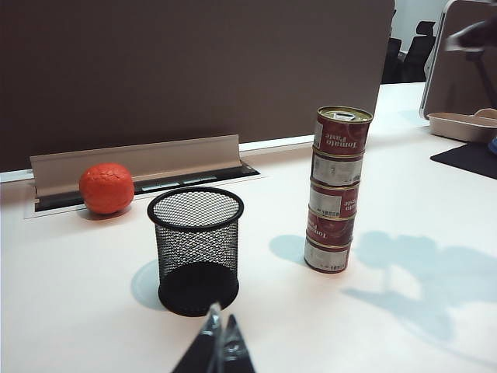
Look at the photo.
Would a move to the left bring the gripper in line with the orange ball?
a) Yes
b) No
a
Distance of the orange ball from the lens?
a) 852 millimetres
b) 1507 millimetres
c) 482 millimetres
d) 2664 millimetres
c
